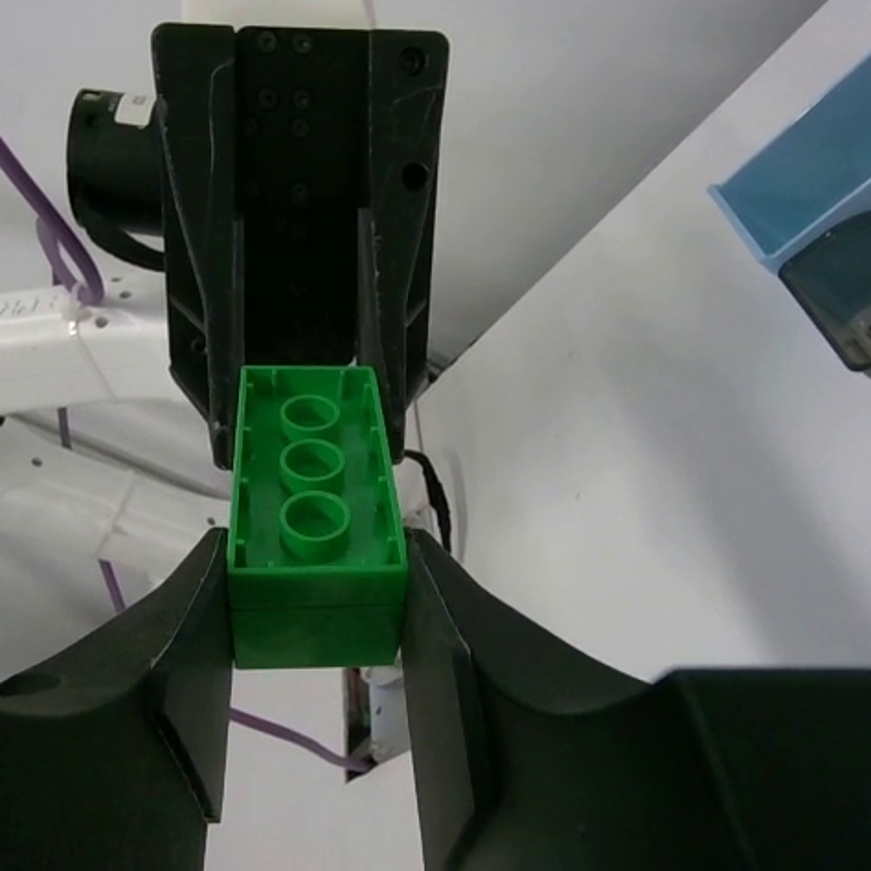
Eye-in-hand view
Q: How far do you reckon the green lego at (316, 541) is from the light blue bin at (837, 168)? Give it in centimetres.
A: roughly 42.6 cm
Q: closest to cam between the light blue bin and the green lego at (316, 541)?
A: the green lego
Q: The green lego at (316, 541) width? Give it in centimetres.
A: roughly 3.1 cm
